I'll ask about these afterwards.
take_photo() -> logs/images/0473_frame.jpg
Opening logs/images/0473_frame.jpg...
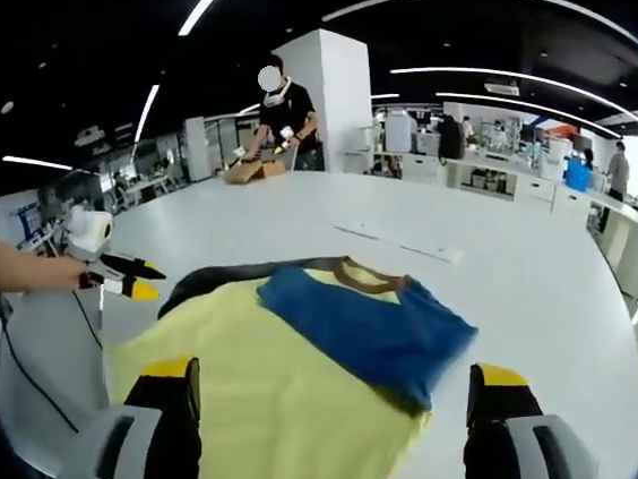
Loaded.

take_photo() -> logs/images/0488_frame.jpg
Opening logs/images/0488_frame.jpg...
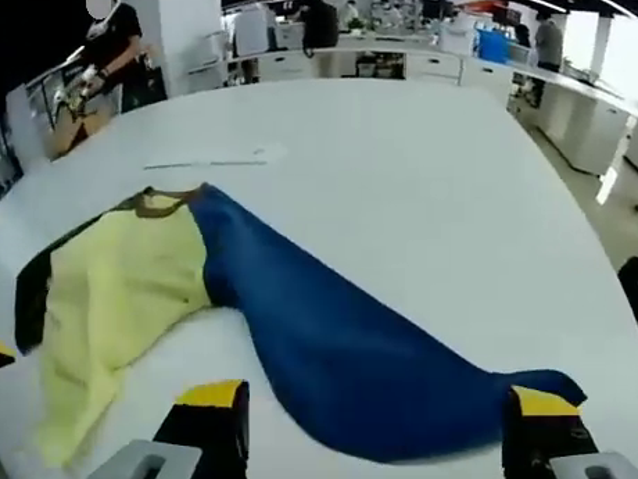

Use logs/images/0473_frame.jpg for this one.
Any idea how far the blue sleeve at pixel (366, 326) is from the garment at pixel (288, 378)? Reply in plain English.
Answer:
About 112 millimeters, straight-line.
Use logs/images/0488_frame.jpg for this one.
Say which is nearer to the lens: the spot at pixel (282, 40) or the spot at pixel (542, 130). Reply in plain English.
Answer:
Closer: the spot at pixel (282, 40)
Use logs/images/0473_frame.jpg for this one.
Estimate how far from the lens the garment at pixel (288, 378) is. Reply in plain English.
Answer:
About 224 millimeters from the camera.
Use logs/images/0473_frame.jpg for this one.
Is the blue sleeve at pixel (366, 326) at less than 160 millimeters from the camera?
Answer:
no
